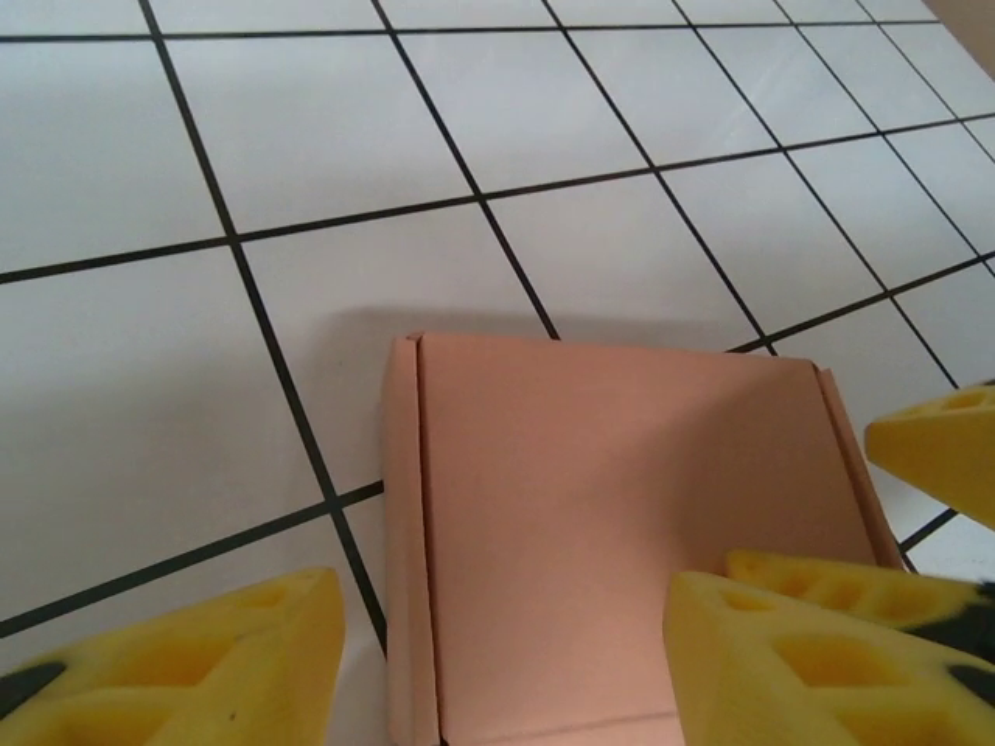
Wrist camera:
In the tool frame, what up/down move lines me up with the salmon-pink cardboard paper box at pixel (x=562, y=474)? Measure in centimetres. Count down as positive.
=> 2.5
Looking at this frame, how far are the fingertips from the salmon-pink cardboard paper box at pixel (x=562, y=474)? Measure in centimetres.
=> 7.3
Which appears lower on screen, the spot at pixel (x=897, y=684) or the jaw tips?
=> the spot at pixel (x=897, y=684)
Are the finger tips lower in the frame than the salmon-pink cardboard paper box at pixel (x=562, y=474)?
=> yes
